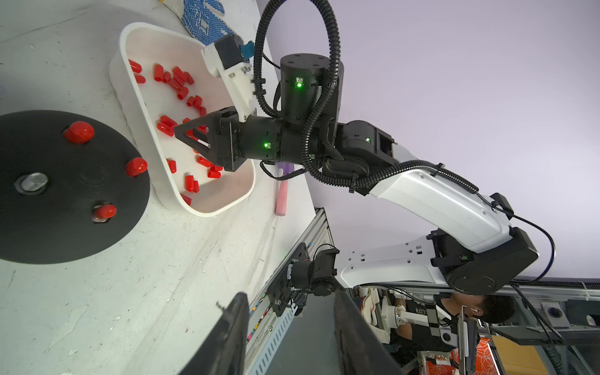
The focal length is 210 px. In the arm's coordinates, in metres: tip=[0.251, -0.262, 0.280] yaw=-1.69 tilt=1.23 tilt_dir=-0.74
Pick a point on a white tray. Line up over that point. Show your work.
White tray: pixel (151, 44)
Going straight down, the gripper lands at: (79, 290)
Offset right in the image ≈ -0.026 m, ignoring height (the point only appears right of the landing spot because of the viewpoint)
Offset up in the image ≈ 0.296 m
Image right, in the arm's axes = (cos(yaw), sin(yaw)) = (cos(-1.69), sin(-1.69)) = (-0.119, -0.993)
Image up, in the arm's axes = (-sin(yaw), cos(yaw)) = (0.993, -0.119)
Move = offset right · image right + offset up · image up = -0.026 · (-0.119, -0.993) + 0.296 · (0.993, -0.119) = (0.297, -0.009) m
Target = tip + move = (0.251, -0.262) + (0.297, -0.009) = (0.548, -0.271) m
Length of the move = √(0.297² + (-0.009)²) = 0.297 m
Lined up to begin with (within 0.02 m)? 0.297 ≥ 0.02, so no
